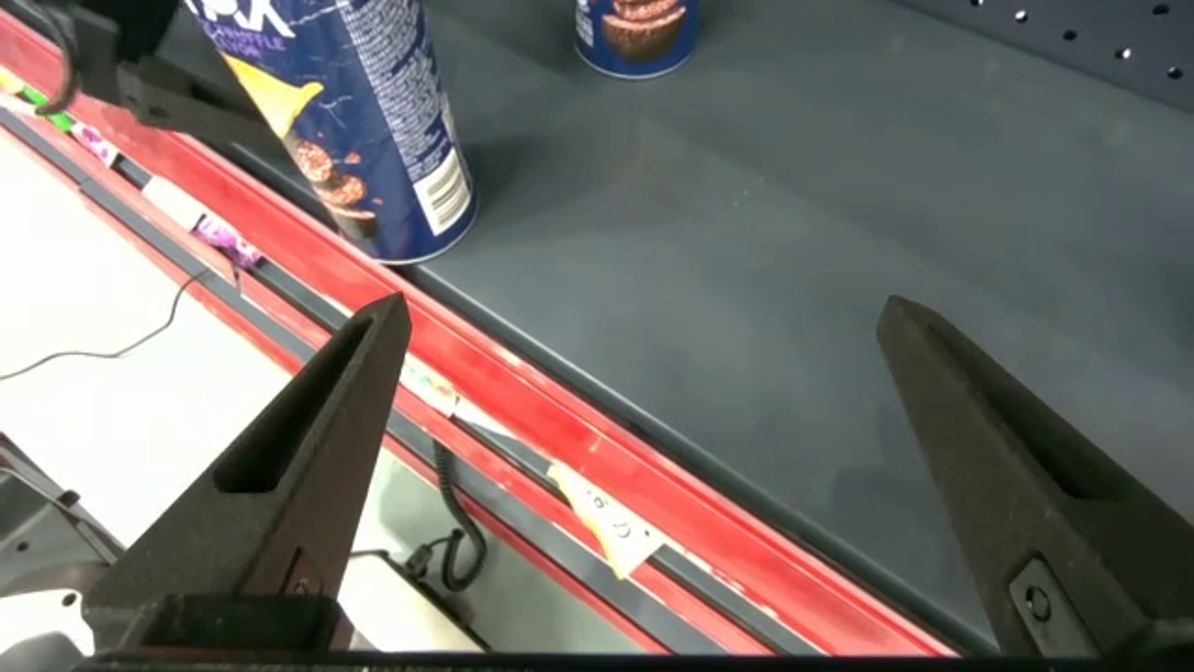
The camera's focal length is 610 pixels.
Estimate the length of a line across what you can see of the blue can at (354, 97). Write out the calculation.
Physical size ≈ 5.7 cm
Endpoints: (286, 144), (430, 47)
Apparent size = √((430 - 286)² + (144 - 47)²) = 174 px
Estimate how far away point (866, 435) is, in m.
0.23
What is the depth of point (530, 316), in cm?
25.6
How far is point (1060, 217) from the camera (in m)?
0.27
